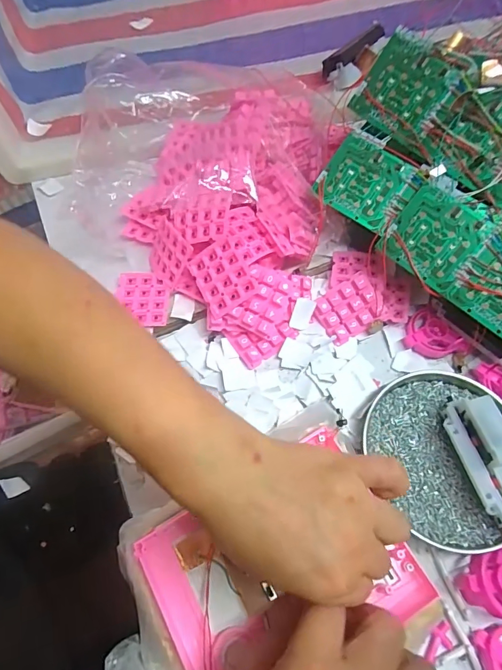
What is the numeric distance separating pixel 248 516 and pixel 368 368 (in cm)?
20.6

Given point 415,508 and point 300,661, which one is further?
point 415,508

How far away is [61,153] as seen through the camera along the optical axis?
0.473m

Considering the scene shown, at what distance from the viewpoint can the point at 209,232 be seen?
37.5 centimetres

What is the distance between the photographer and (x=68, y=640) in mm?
343

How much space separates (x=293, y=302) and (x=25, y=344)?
235 mm

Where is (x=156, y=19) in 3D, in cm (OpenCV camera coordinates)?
(-13.5, -45.3, 59.2)

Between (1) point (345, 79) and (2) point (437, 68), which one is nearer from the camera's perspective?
(2) point (437, 68)

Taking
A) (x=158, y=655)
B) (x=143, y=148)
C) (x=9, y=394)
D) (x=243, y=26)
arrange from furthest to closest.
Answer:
1. (x=9, y=394)
2. (x=243, y=26)
3. (x=143, y=148)
4. (x=158, y=655)

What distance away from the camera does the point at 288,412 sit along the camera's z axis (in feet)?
1.182

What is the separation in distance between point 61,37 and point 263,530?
28.17 inches

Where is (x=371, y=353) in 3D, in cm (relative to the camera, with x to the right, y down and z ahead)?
(11.5, 1.8, 39.2)

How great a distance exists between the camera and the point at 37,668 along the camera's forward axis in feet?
1.077

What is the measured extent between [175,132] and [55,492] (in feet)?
1.293

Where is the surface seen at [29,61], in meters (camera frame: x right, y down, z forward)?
(-0.296, -0.366, 0.551)

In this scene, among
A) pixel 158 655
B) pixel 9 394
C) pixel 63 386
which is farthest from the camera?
pixel 9 394

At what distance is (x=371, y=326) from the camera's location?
1.285 ft

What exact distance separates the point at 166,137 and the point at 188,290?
191mm

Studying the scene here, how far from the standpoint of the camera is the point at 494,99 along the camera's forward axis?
1.095ft

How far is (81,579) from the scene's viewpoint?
368mm

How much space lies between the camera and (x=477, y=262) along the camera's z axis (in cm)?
34.2

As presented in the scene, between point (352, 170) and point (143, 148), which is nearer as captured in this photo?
point (352, 170)

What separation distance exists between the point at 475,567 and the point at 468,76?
0.390 metres
